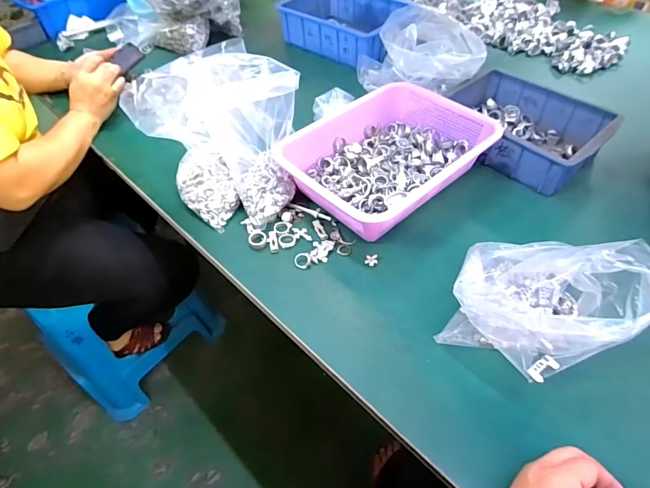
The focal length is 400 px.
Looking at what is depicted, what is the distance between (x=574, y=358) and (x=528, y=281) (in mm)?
110

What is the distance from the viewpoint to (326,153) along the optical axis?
0.65m

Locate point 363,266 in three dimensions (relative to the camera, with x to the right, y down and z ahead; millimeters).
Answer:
(52, 30, 536)

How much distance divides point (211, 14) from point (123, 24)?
23.6cm

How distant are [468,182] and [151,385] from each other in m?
1.07

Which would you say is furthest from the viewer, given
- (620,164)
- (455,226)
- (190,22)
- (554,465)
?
(190,22)

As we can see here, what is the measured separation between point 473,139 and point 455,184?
0.07 m

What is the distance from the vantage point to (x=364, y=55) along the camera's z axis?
2.787 ft

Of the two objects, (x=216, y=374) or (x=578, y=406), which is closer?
(x=578, y=406)

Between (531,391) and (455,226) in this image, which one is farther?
(455,226)

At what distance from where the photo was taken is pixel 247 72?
54.0cm

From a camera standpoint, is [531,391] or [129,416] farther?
[129,416]

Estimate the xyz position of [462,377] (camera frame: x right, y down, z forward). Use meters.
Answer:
(0.152, 0.147, 0.441)

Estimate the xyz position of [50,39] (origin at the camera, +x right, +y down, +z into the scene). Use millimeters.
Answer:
(-722, -537, 1038)

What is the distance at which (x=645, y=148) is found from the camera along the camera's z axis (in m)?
0.67

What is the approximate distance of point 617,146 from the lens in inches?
26.41

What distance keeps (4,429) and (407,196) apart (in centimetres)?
129.5

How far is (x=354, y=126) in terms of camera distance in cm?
66.8

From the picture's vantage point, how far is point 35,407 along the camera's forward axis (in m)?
1.15

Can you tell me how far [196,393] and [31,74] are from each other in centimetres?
96.5

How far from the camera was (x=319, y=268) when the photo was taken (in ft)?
1.77

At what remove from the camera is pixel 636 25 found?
103.5 cm

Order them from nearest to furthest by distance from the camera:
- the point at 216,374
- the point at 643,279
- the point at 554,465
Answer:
the point at 554,465
the point at 643,279
the point at 216,374
